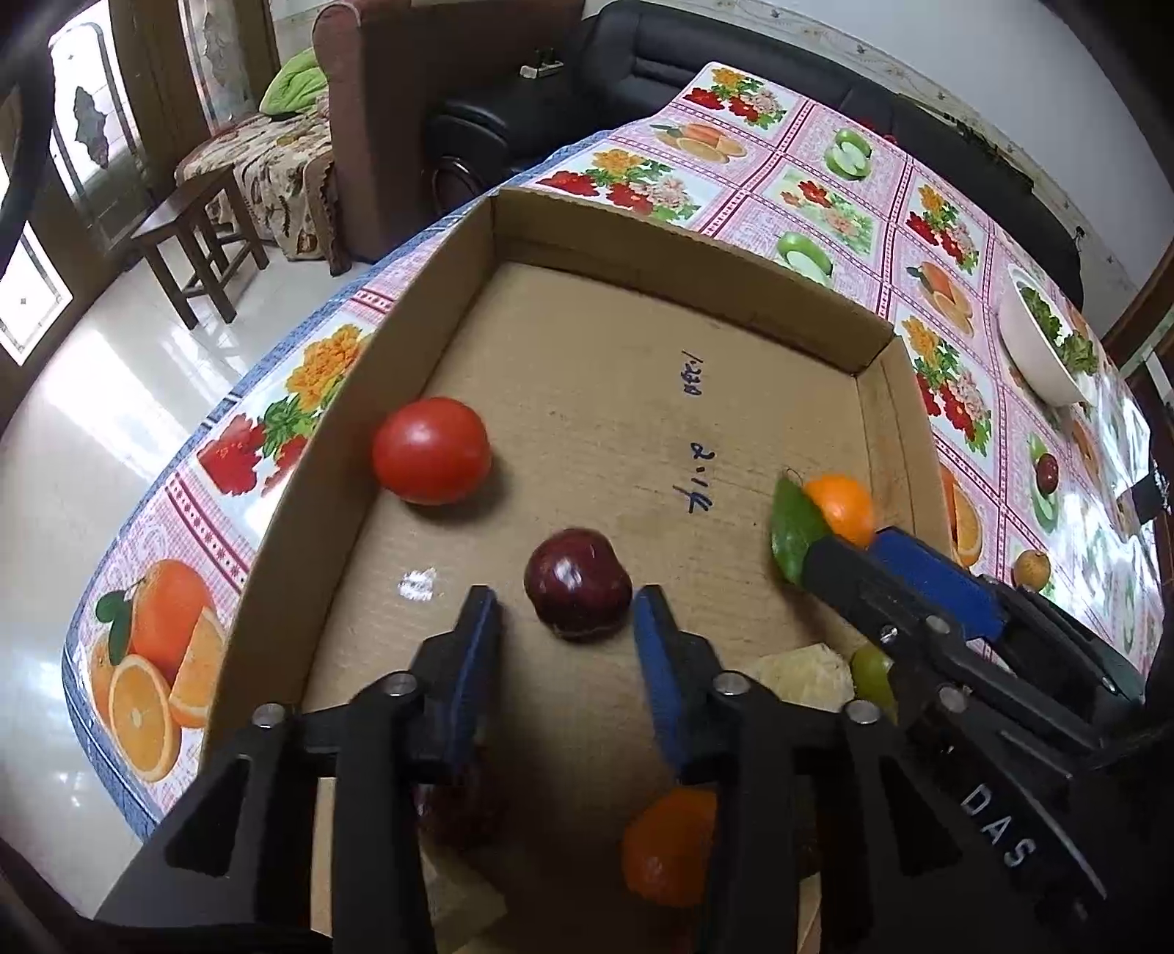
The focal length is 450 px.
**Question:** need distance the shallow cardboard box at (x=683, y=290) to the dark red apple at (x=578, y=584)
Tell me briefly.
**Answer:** About 14.8 centimetres.

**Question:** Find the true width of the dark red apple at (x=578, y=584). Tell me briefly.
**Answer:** Maybe 2.6 centimetres.

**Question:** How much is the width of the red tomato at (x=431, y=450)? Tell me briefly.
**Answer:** Maybe 3.5 centimetres.

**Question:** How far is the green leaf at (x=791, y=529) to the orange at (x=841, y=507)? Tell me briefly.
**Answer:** Approximately 1.9 centimetres.

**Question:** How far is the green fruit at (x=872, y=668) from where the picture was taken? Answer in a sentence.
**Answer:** I'd say 11.9 centimetres.

